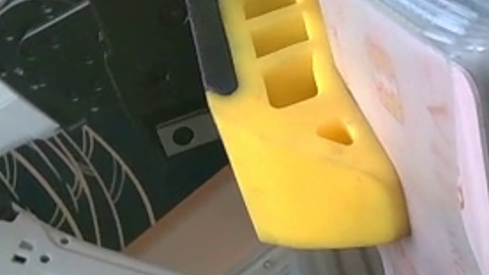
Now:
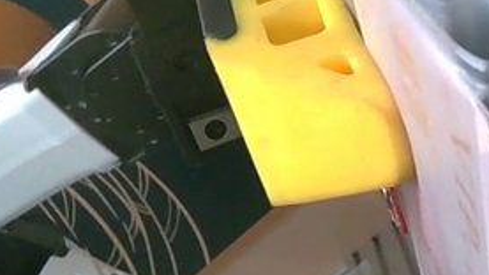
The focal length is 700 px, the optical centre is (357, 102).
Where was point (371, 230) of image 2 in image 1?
hidden
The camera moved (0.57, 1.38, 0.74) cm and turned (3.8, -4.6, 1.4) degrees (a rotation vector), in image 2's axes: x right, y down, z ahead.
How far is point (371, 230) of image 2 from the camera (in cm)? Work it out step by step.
Match in image 1: hidden, so can't triangulate
Depth ≈ 80.3 cm
